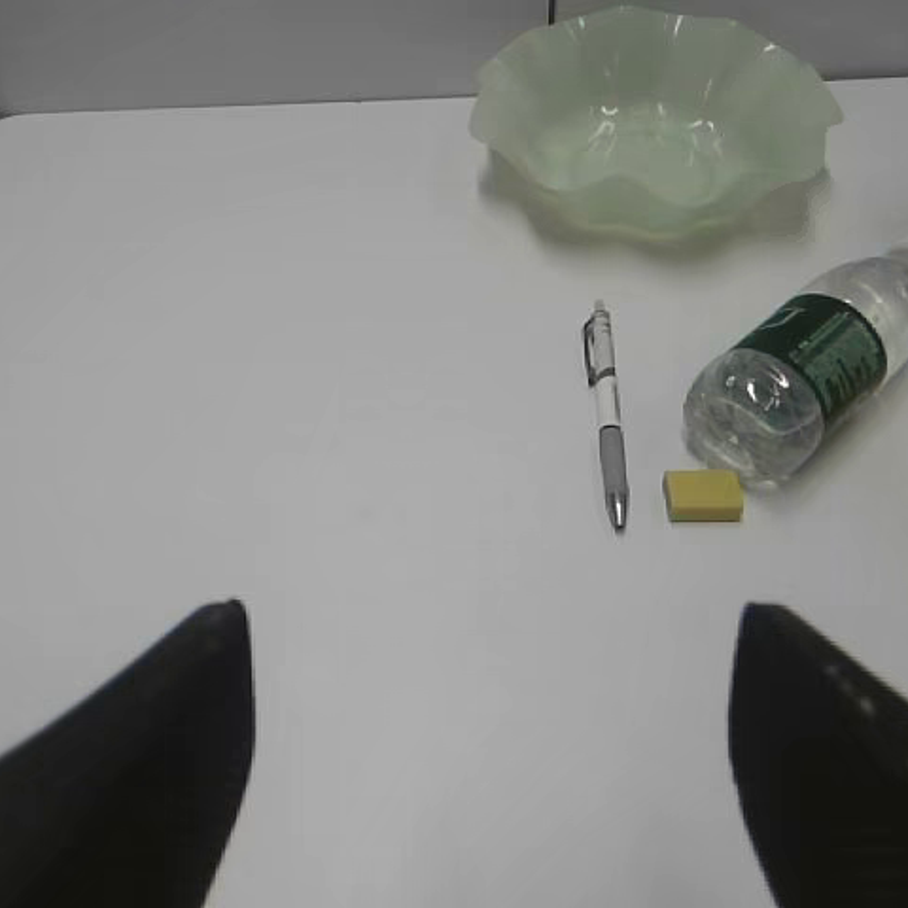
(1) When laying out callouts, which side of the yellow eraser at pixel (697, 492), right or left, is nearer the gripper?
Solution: left
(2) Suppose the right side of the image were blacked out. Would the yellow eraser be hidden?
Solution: yes
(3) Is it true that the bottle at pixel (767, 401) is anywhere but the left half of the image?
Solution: yes
